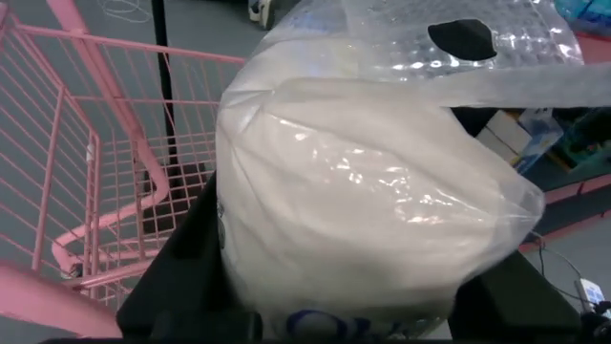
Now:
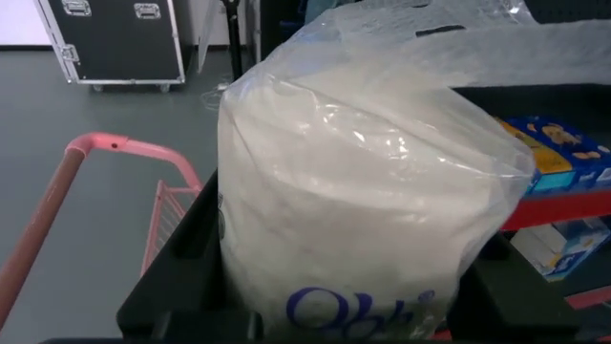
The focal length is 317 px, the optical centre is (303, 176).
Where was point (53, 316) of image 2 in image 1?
out of view
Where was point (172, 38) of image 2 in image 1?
out of view
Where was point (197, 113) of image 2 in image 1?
[93, 19]
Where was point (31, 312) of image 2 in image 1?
out of view
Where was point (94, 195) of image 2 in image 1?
out of view
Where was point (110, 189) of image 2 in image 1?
out of view
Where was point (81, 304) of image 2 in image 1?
out of view
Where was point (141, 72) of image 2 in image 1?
out of view
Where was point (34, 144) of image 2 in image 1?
out of view
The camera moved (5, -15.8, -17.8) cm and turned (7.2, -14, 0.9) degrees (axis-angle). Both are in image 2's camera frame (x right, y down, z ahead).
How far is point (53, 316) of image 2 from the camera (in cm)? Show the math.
Match in image 1: out of view, so can't triangulate
Depth ≈ 114.8 cm
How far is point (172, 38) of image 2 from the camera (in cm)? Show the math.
Match in image 1: out of view, so can't triangulate
Depth ≈ 189.7 cm
